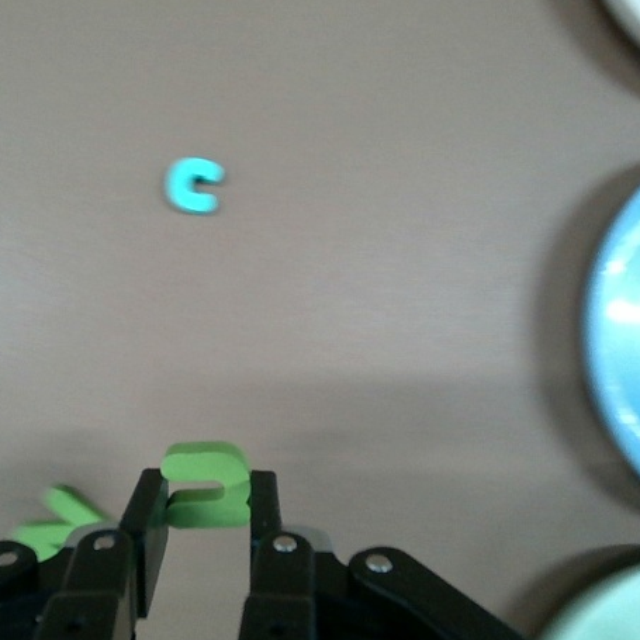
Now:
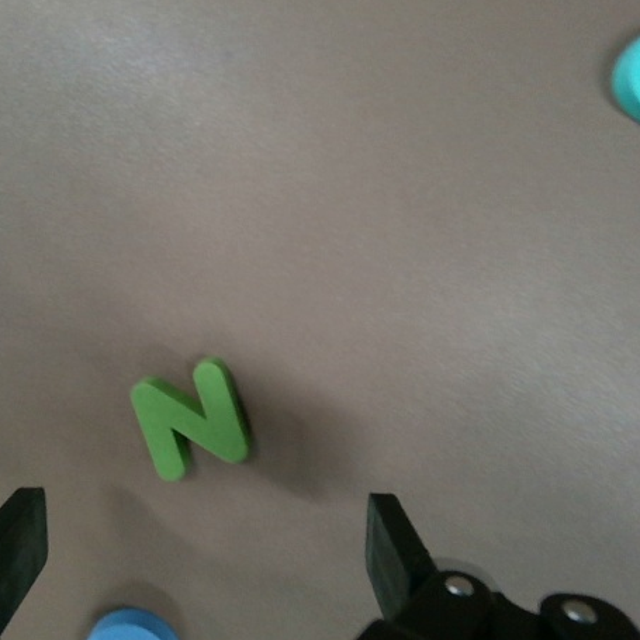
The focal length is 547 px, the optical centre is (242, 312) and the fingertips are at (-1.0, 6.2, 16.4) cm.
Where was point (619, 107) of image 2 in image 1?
[170, 206]
